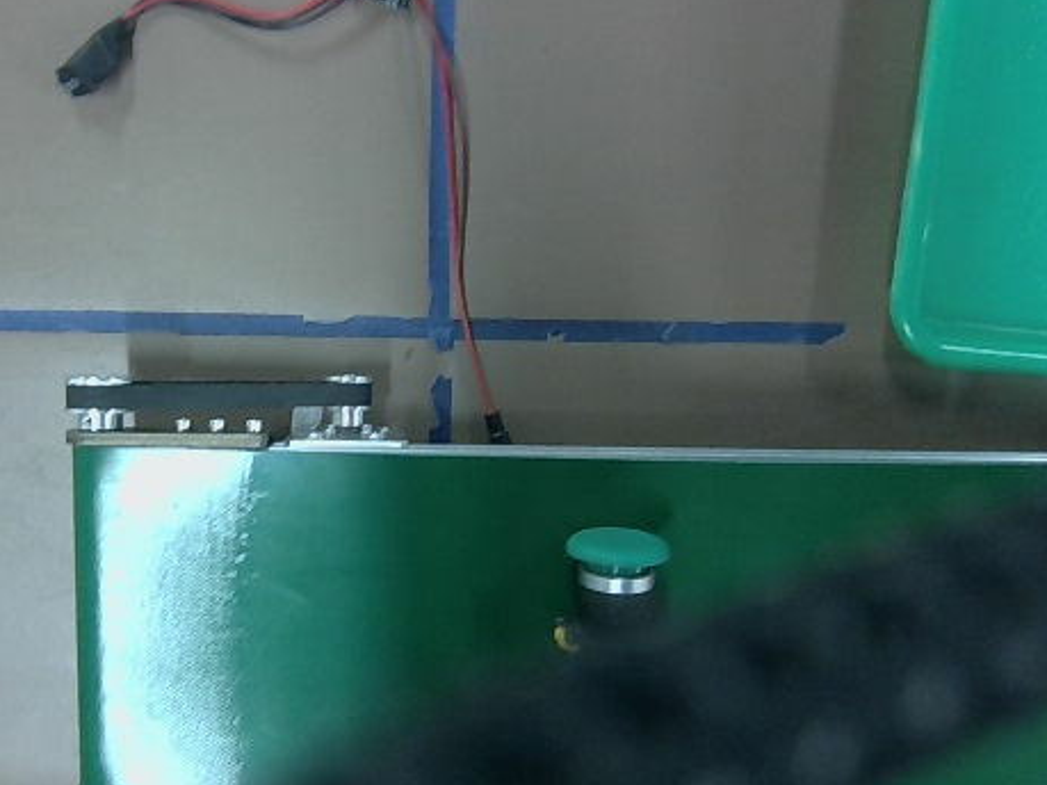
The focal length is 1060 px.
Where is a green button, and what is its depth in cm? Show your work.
Position in the image: (607, 551)
Opposite edges: (566, 551), (669, 551)
Apparent size = 669 - 566 = 103 px
Physical size: about 3.9 cm
Depth = focal length * physical size / apparent size = 1060 * 3.9 / 103 = 40.1 cm
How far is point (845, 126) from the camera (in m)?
0.474
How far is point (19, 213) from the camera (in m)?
0.477
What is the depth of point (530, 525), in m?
0.420
